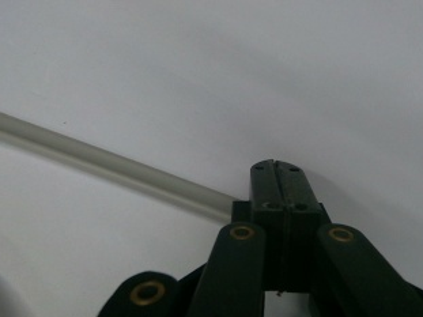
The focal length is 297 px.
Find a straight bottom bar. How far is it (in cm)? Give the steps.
Pixel: (85, 158)
Opposite edges: (87, 172), (97, 147)
Apparent size = sqrt((97 - 87)^2 + (172 - 147)^2) = 27 px
Actual size: about 1.1 cm
Depth = focal length * actual size / apparent size = 297 * 1.1 / 27 = 12.1 cm
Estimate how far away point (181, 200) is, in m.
0.117
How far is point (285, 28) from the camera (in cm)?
14.0
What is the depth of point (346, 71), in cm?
13.4
